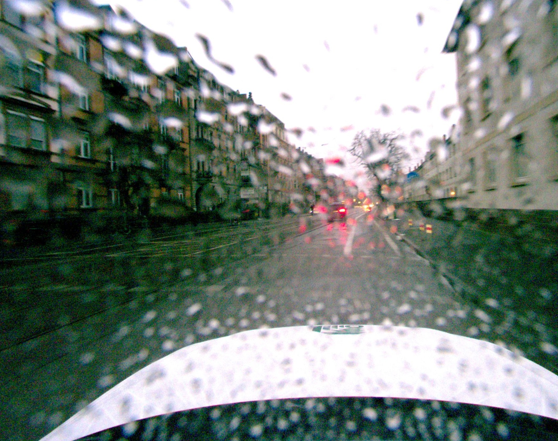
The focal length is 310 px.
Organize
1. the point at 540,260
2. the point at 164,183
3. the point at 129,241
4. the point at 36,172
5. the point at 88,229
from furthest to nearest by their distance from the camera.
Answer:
1. the point at 164,183
2. the point at 36,172
3. the point at 88,229
4. the point at 129,241
5. the point at 540,260

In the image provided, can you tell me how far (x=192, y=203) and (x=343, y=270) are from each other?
33.1 m

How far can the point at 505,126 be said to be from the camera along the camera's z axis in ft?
32.5

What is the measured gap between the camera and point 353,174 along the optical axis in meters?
32.8

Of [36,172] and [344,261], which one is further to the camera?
[36,172]

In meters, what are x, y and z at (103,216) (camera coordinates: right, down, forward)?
(-11.35, -0.30, 23.45)

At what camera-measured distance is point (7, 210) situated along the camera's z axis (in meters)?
21.2

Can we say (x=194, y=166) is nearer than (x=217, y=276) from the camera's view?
No

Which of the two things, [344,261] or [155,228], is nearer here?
[344,261]

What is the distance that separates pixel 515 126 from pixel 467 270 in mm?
6109

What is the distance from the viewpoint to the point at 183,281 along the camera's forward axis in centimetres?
731

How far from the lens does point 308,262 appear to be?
844 cm

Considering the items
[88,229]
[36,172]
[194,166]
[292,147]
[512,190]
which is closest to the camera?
[512,190]

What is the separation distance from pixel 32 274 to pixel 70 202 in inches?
676

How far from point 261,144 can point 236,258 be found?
2036 inches

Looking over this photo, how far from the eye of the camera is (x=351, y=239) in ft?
44.1

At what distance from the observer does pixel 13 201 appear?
2162cm

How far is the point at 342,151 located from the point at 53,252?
115 feet

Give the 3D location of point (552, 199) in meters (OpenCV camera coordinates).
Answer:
(7.31, -0.52, 7.22)

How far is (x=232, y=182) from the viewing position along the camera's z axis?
48158mm

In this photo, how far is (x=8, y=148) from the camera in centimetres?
2109

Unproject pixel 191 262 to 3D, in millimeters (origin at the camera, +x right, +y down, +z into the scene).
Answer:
(-2489, 1213, 10102)

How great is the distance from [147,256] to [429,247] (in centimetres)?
1005
